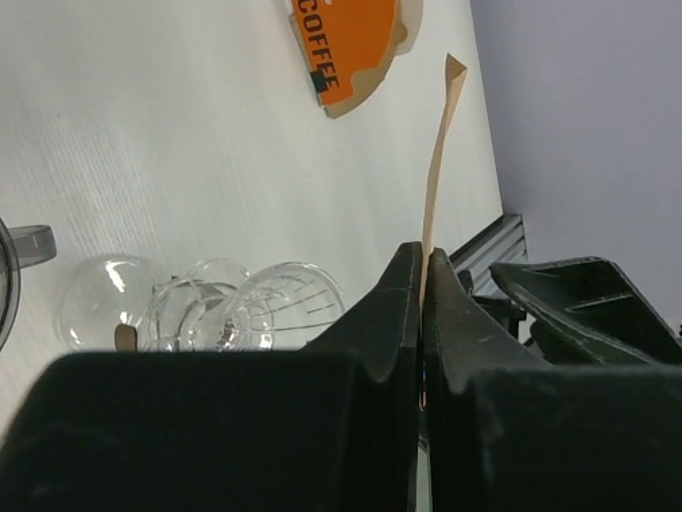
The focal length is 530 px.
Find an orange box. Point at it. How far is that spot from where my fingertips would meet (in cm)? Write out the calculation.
Where the fingertips would meet: at (421, 261), depth ≈ 14.9 cm
Orange box: at (355, 20), depth ≈ 53.3 cm
Ahead = object depth - fingertip depth = 53.3 - 14.9 = 38.4 cm
Right of the fingertips ≈ -6.5 cm
Down from the fingertips ≈ -19.4 cm
Straight-line distance = sqrt(ahead^2 + right^2 + down^2) = sqrt(38.4^2 + (-6.5)^2 + (-19.4)^2) = 43.5 cm
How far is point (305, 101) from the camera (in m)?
0.58
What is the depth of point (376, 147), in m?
0.68
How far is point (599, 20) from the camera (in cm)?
81.6
